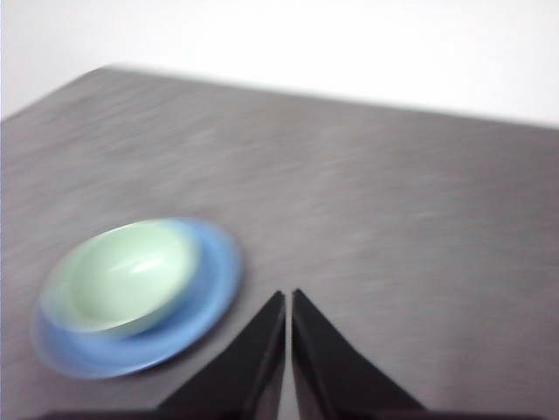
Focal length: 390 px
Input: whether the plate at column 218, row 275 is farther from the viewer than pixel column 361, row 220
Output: No.
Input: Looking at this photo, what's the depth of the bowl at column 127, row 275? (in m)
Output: The bowl at column 127, row 275 lies at roughly 0.460 metres from the camera.
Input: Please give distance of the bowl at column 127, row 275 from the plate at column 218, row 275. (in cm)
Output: The direct distance between the bowl at column 127, row 275 and the plate at column 218, row 275 works out to 10.7 centimetres.
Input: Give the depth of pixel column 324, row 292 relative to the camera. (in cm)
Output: Pixel column 324, row 292 appears at a camera distance of 44.5 centimetres.
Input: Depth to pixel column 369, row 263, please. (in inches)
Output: From the viewpoint of this photo, pixel column 369, row 263 is 18.6 inches away.
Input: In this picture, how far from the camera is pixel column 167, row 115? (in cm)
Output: In this image, the depth of pixel column 167, row 115 is roughly 76.3 centimetres.
